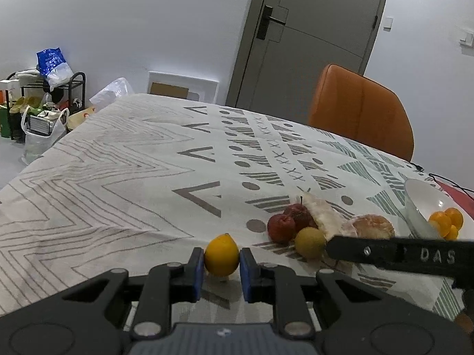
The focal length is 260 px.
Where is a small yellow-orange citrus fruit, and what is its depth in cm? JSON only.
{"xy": [221, 254], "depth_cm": 14.4}
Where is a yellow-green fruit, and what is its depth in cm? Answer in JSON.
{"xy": [310, 242], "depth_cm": 19.3}
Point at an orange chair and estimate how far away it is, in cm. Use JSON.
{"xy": [360, 111], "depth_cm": 75.3}
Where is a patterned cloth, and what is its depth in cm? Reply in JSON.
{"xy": [122, 184], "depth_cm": 21.8}
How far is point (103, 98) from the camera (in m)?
1.347
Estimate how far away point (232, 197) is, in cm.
23.4
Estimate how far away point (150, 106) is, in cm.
40.1
